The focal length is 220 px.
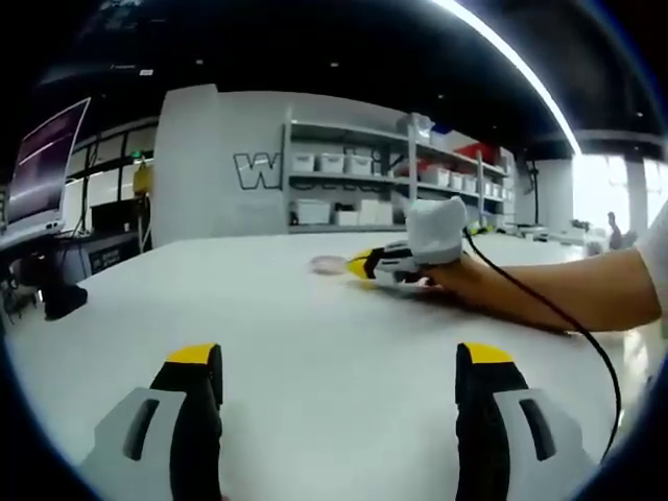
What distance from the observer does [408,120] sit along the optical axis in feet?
8.820

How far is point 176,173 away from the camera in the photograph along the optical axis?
79.97 inches

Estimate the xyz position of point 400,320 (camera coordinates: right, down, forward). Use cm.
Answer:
(6.7, 7.6, 22.5)

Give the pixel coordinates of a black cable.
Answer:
[593, 340]

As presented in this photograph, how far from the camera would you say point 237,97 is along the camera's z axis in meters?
2.173

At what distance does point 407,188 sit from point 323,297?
3.026 meters

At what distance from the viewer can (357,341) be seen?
18.9 cm

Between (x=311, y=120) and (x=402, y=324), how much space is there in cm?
307.4

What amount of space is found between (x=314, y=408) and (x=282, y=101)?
3.218 meters

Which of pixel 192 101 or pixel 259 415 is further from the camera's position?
pixel 192 101

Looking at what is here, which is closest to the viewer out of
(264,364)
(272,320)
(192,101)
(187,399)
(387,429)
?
(187,399)

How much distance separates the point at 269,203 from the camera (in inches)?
103.05

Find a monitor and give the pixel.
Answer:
[43, 167]

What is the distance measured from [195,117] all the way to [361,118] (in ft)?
7.715

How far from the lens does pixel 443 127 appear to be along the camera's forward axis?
345.5cm

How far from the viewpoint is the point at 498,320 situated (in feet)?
0.653

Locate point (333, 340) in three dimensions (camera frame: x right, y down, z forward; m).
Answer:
(-0.004, 0.082, 0.191)

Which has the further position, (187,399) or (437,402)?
(437,402)

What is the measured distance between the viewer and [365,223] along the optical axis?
2595 mm
